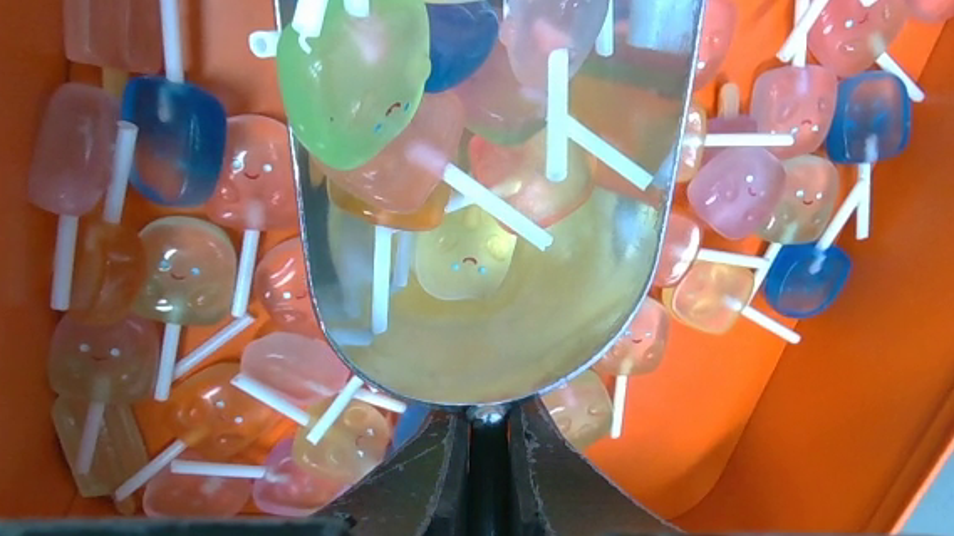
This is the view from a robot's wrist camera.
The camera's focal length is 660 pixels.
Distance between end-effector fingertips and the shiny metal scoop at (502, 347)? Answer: Around 3.5 cm.
